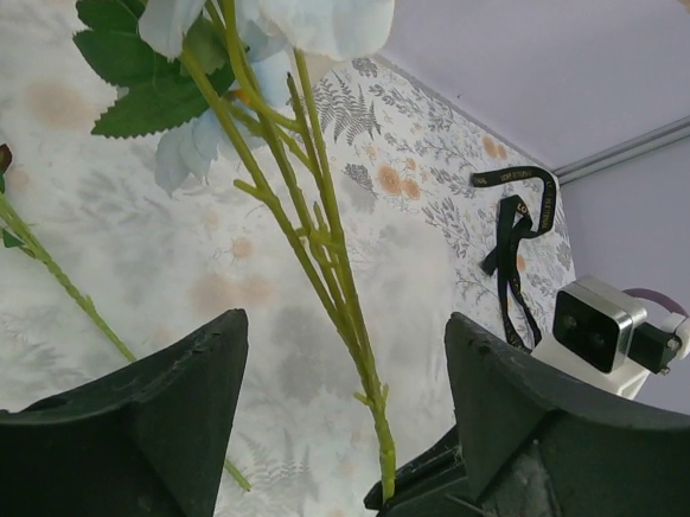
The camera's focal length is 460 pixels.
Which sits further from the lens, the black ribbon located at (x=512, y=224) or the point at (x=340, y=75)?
The black ribbon located at (x=512, y=224)
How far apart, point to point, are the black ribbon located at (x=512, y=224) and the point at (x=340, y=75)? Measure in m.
About 0.372 m
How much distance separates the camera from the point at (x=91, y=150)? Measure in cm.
About 34.8 cm
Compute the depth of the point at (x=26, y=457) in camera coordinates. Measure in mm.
About 49 mm
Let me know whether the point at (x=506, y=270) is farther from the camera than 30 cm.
Yes
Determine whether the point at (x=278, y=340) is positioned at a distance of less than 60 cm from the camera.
Yes
